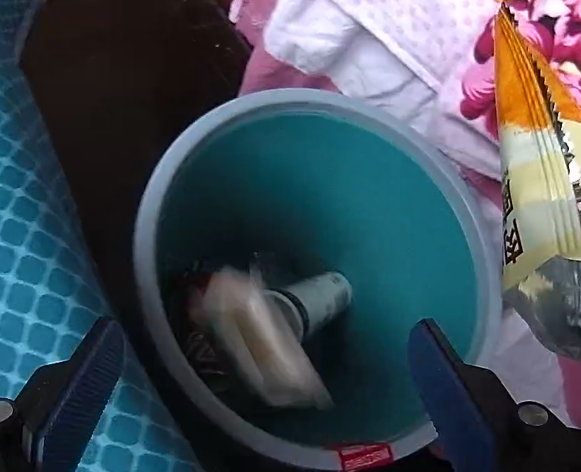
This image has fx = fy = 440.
Depth ordering question: the point at 38,402 in front of the point at 475,84 relative to the camera?
(A) No
(B) Yes
B
I need to know: is the point at 135,31 over 100 cm from the camera?
(A) Yes
(B) No
B
Which has the lower depth value, the point at 431,264 or the point at 103,174?
(A) the point at 431,264
(B) the point at 103,174
A
